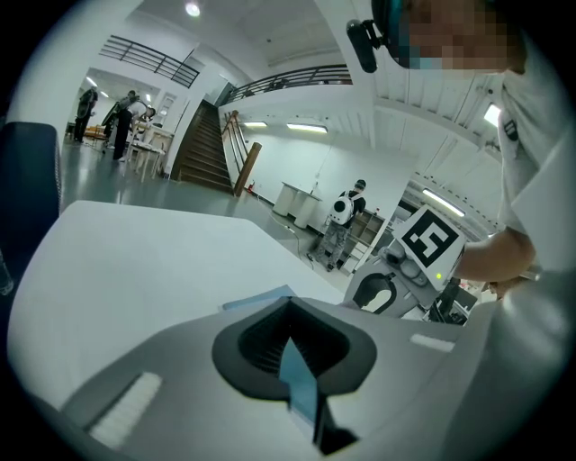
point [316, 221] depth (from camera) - 3.30 metres.
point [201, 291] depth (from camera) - 0.19 metres.
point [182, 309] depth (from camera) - 0.14 metres.
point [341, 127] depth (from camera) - 2.76 metres.
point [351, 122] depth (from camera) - 2.39 metres.
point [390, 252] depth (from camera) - 0.16 metres.
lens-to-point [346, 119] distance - 2.39 metres.
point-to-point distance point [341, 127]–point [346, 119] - 0.38 metres.
